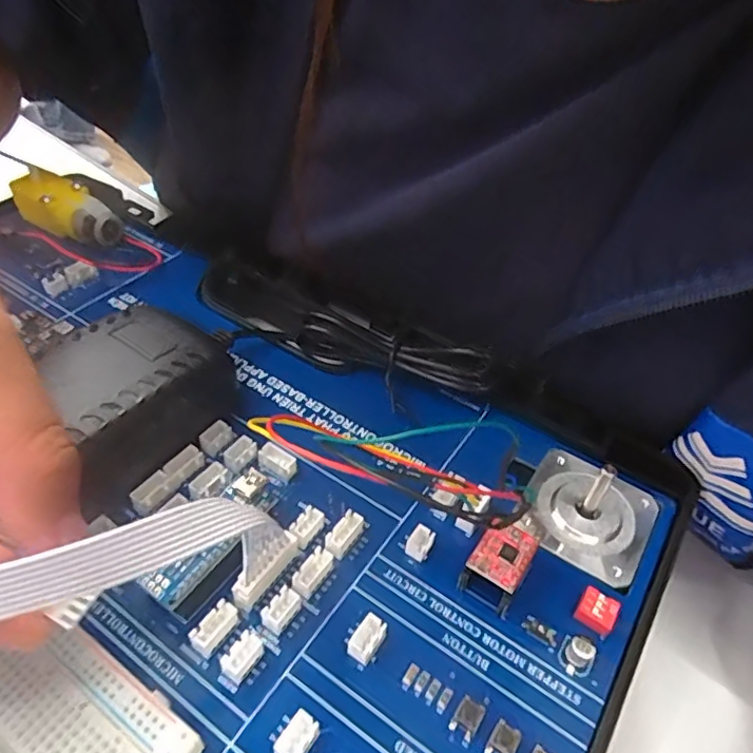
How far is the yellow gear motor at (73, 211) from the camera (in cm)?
29.5
